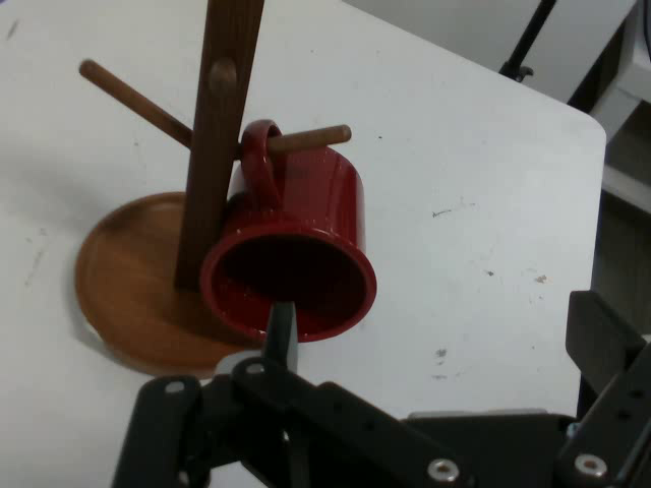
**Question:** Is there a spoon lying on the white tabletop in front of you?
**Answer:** No, there isn't.

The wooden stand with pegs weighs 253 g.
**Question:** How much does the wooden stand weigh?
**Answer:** 253 g

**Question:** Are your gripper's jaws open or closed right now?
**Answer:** My gripper's jaws are open.

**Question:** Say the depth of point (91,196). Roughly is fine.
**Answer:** Roughly 18 inches

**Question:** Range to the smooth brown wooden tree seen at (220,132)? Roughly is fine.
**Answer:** Roughly 12 inches

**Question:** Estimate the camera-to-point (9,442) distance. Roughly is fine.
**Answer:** Roughly 14 inches

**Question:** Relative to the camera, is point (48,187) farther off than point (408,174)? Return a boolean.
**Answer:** False

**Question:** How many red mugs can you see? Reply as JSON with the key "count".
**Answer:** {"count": 1}

